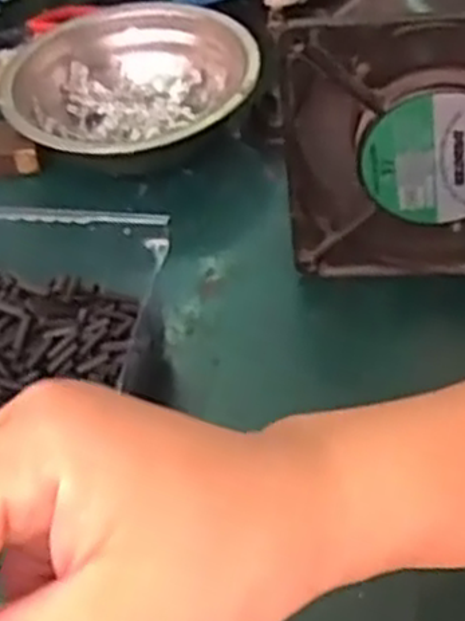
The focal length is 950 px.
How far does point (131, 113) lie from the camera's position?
1.678 feet

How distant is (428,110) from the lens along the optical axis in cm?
35.4

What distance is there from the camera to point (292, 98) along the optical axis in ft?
1.178

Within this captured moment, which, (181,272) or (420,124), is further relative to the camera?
(181,272)

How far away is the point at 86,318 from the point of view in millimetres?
370

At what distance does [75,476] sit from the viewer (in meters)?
0.200

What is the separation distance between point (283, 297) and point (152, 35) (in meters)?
0.196

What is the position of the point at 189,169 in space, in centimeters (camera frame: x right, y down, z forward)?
(-2.2, -7.1, 48.8)

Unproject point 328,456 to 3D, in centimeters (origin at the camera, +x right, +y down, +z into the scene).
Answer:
(2.4, 3.7, 23.6)

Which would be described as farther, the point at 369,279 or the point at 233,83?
the point at 233,83

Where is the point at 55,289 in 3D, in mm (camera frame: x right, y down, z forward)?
(-69, -8, 374)

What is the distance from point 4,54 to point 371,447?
361mm

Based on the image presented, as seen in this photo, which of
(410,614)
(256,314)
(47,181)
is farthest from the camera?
(47,181)

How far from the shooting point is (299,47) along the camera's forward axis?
343 millimetres

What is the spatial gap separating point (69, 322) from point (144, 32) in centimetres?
22.6

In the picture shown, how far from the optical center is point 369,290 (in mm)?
414

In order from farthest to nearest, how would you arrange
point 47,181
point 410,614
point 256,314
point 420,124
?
point 47,181, point 256,314, point 420,124, point 410,614

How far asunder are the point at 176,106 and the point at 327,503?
33.7cm

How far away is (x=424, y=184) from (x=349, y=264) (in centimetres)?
5.4

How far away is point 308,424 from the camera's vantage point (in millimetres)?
252

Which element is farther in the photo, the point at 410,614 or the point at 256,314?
the point at 256,314

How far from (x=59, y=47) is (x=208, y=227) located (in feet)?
0.464

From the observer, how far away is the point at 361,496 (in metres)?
0.229
